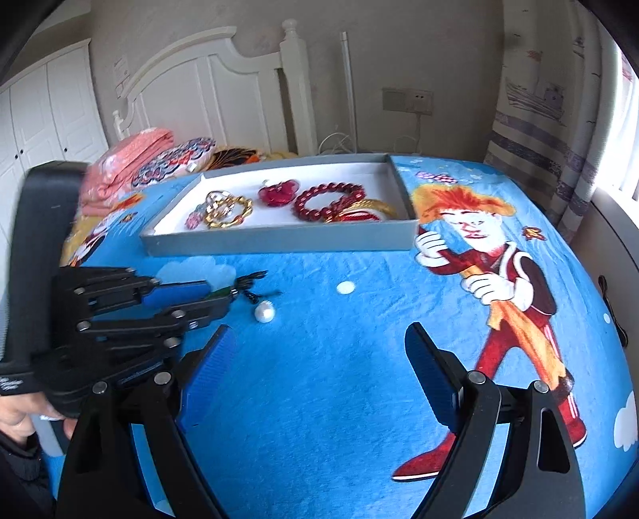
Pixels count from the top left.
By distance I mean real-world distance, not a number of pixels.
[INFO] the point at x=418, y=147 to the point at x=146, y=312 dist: 90cm
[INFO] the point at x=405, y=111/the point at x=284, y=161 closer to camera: the point at x=284, y=161
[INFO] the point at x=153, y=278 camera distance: 15cm
